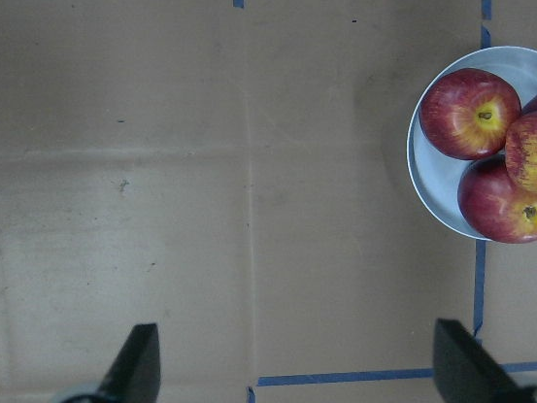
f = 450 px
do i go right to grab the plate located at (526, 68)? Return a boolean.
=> True
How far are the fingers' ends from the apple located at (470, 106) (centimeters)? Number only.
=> 28.4
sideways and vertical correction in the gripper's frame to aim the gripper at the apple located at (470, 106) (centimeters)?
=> 15.7 right; 8.9 up
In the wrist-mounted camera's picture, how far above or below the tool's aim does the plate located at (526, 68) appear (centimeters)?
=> 12.7 up
